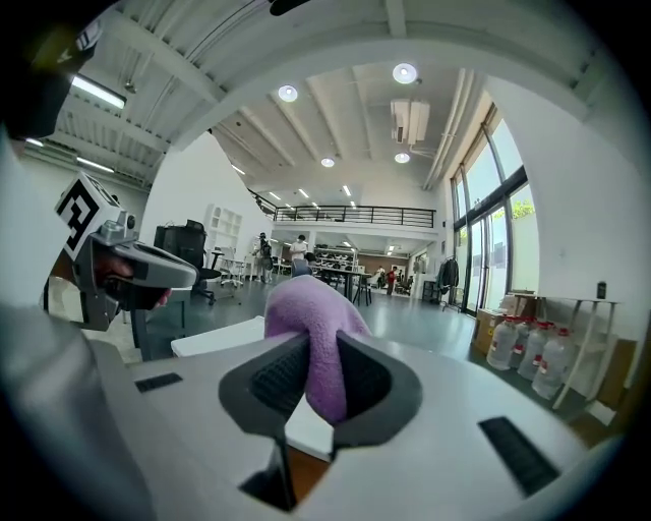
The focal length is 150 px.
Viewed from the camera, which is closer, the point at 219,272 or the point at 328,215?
the point at 219,272

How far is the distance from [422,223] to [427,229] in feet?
1.168

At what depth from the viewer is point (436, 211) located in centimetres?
495.6

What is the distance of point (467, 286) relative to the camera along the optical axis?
121.09 inches

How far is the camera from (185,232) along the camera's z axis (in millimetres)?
1776

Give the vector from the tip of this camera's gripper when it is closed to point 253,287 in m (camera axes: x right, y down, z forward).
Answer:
(-1.783, 0.676, 3.377)

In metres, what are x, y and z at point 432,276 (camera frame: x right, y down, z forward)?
(3.698, 0.657, 4.731)

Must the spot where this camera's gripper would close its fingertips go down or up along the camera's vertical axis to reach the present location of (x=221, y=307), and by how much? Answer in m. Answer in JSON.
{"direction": "down", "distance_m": 0.635}

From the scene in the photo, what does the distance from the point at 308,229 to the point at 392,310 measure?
4920 mm

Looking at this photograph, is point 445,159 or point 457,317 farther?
point 445,159

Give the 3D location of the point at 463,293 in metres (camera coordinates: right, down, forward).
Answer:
(3.573, 0.948, 3.184)

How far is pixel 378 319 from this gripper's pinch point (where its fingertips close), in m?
2.669

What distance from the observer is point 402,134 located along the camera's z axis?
3.263 m

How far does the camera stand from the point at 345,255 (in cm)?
656.3

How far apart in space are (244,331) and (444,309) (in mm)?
4562

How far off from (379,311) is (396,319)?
17.50 inches

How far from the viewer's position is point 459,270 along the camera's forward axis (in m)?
3.599

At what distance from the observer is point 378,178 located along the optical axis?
615.1 cm

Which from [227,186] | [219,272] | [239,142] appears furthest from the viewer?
[239,142]

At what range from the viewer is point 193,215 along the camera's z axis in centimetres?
278.0

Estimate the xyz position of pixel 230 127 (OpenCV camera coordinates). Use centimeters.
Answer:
(-420.0, -563.6, 476.2)

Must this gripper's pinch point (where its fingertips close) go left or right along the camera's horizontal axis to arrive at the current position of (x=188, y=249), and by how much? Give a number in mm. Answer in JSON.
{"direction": "left", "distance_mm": 1728}

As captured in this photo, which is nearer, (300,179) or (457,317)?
(457,317)

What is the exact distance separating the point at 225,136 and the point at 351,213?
696.4cm

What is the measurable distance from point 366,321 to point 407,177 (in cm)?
622.4

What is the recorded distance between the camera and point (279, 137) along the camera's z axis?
566.8cm

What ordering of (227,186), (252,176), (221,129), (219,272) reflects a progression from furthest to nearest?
(252,176), (221,129), (227,186), (219,272)
